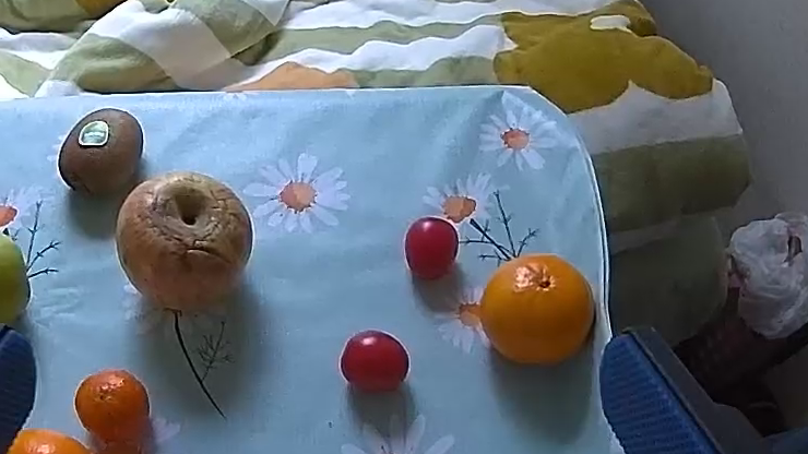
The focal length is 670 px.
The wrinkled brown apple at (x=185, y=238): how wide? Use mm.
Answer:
70
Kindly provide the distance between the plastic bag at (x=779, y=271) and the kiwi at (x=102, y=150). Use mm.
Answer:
746
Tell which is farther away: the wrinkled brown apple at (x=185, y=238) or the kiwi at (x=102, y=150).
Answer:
kiwi
